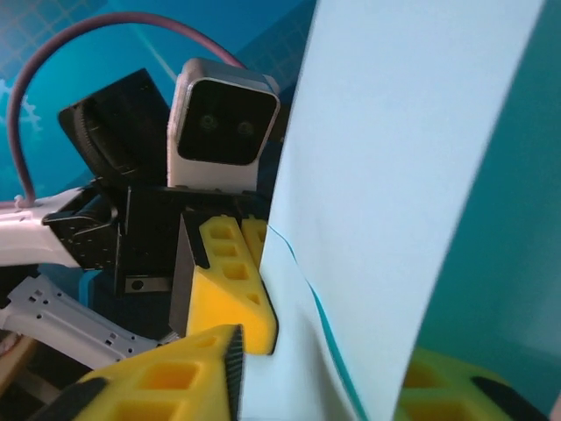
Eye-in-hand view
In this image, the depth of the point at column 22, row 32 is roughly 576 millimeters.
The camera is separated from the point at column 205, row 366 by 68 millimeters.
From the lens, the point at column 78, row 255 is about 277 millimeters away.
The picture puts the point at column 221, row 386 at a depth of 70 millimeters.
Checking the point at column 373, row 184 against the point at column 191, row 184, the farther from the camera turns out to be the point at column 191, row 184.
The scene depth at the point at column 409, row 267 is 54 millimeters.
